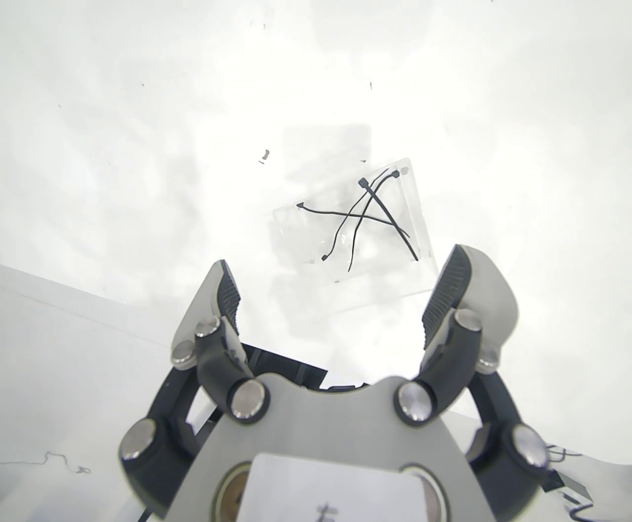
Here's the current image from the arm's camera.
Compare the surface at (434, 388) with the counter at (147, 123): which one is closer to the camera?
surface at (434, 388)

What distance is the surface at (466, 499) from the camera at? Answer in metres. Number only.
0.044

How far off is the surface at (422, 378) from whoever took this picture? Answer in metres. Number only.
0.064

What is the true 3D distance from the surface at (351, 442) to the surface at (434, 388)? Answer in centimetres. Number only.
2.7

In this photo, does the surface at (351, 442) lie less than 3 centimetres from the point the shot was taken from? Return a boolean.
false

